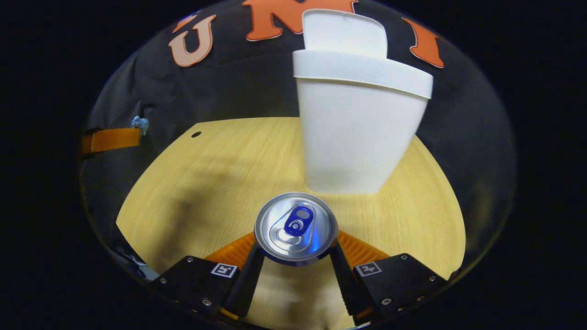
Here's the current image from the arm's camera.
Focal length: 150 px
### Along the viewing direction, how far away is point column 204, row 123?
around 20 in

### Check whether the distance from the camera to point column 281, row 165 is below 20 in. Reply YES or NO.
YES

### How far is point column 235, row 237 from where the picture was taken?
around 7 in

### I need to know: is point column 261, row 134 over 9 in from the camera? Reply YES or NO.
YES

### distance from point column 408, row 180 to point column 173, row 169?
around 22 in

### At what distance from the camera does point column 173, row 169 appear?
around 12 in

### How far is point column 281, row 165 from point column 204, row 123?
around 18 in

